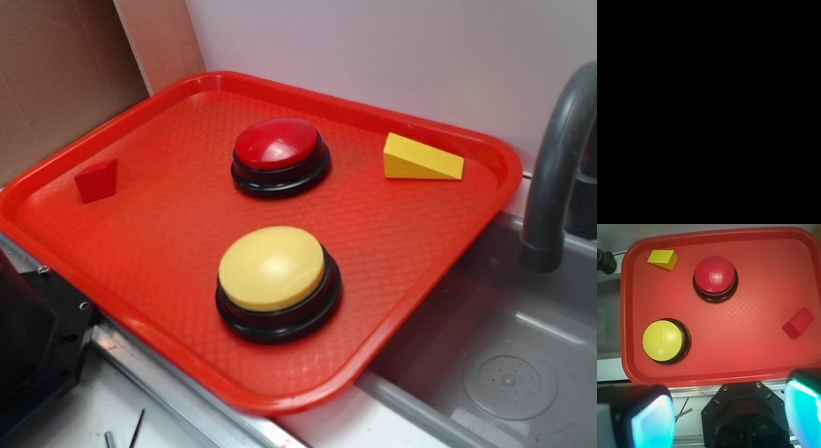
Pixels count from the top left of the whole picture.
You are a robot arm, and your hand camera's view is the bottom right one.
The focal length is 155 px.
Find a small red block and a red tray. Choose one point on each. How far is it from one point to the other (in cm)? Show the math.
Small red block: pixel (798, 323), depth ≈ 31.2 cm
Red tray: pixel (730, 373), depth ≈ 31.6 cm
Gap across the image ≈ 17.4 cm
Depth gap = 31.6 - 31.2 = 0.4 cm
Straight-line distance = sqrt(gap across the image^2 + depth gap^2) = sqrt(17.4^2 + 0.4^2) = 17.4 cm
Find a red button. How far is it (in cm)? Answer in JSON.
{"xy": [715, 275], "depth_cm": 29.8}
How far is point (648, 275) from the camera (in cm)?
33.5
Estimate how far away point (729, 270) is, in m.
0.30
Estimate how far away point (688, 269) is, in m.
0.34
